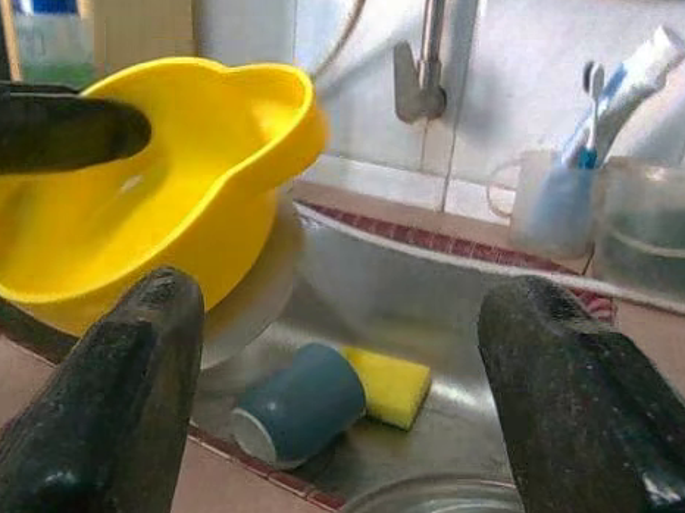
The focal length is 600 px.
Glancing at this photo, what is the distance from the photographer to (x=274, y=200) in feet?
0.661

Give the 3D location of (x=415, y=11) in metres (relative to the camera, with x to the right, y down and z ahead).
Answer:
(0.067, -0.233, 0.571)

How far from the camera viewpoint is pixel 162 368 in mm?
72

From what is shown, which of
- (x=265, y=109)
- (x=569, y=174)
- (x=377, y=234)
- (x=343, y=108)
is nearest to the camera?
(x=265, y=109)

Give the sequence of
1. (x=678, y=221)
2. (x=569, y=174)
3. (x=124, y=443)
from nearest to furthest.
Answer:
(x=124, y=443), (x=678, y=221), (x=569, y=174)

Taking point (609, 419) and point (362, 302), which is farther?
point (362, 302)

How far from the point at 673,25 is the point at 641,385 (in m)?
0.518

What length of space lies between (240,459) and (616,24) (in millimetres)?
457

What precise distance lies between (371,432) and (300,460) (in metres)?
0.084

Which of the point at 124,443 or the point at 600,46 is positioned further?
the point at 600,46

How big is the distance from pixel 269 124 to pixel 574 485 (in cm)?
17.3

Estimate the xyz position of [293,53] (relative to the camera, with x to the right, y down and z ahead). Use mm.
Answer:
(-55, -221, 645)

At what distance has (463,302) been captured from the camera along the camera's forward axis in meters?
0.534

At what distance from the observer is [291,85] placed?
19.8 cm

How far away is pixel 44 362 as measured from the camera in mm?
323

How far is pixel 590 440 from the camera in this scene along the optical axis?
0.067m

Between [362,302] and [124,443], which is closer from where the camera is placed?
[124,443]

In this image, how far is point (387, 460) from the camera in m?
0.496

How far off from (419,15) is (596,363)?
55.8 cm

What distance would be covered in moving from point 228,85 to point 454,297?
36.4 cm

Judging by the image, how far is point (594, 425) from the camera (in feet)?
0.217

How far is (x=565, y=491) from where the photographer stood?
0.238 feet

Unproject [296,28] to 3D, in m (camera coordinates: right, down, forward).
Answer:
(-0.051, -0.244, 0.635)
